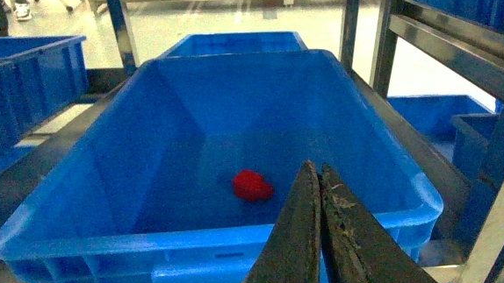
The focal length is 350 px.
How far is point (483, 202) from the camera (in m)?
0.387
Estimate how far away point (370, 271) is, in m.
0.065
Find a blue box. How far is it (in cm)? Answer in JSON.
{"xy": [137, 220], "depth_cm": 47.5}
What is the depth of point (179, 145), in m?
0.652
